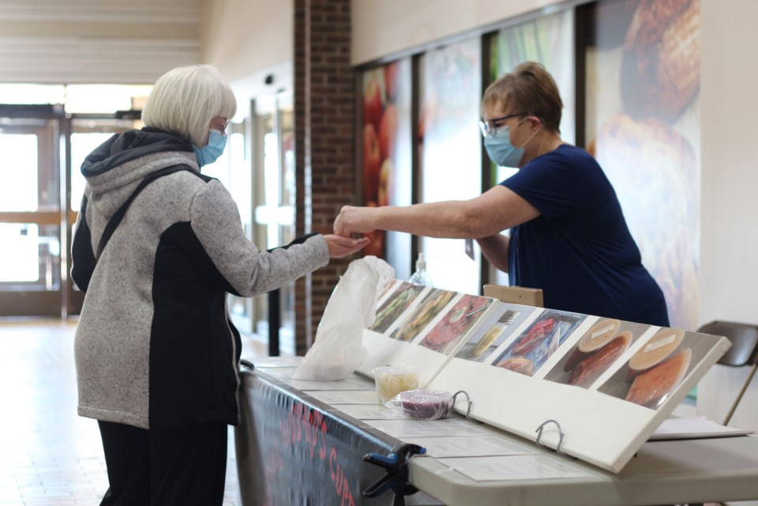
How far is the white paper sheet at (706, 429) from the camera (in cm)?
214.5
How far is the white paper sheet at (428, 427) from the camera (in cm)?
216.2
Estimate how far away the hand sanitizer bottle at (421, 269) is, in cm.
406.6
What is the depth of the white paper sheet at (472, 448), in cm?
197.7
